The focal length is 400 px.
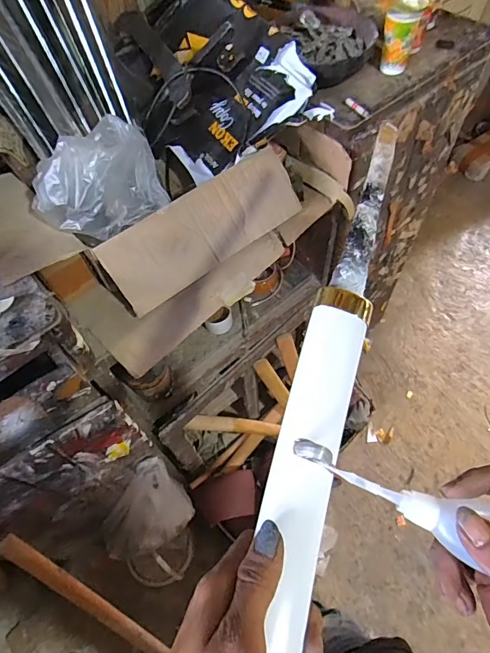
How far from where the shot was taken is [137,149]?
551 mm

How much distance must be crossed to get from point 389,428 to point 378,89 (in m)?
1.099

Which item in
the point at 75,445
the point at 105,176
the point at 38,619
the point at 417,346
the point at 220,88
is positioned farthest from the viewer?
the point at 417,346

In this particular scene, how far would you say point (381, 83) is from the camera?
2.254ft

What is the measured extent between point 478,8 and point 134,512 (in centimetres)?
200.1

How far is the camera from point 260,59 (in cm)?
65.4

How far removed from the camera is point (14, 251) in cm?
54.0

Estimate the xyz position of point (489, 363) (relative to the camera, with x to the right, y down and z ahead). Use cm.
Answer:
(93.6, 14.1, 154.0)

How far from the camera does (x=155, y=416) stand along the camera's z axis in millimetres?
844

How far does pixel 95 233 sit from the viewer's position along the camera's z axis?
1.778ft

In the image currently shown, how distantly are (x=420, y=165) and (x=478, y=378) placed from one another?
3.245 ft

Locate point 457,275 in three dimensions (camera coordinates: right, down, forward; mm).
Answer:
(908, -218, 1728)

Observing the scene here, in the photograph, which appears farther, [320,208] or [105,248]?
[320,208]

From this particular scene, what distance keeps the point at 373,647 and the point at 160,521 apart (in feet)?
2.012

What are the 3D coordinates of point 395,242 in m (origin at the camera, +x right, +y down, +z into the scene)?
(0.400, -0.223, 1.078)

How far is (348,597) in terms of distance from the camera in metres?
1.185

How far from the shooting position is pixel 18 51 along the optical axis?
0.541 meters

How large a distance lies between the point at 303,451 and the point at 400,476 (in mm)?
1297

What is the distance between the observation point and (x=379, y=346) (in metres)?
1.577

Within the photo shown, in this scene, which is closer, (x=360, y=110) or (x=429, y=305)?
(x=360, y=110)

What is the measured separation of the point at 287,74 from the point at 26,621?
1467 millimetres

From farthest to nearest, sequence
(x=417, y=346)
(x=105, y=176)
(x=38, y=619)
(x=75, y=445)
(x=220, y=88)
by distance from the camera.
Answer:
(x=417, y=346) → (x=38, y=619) → (x=220, y=88) → (x=75, y=445) → (x=105, y=176)

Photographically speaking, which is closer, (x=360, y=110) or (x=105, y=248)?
(x=105, y=248)
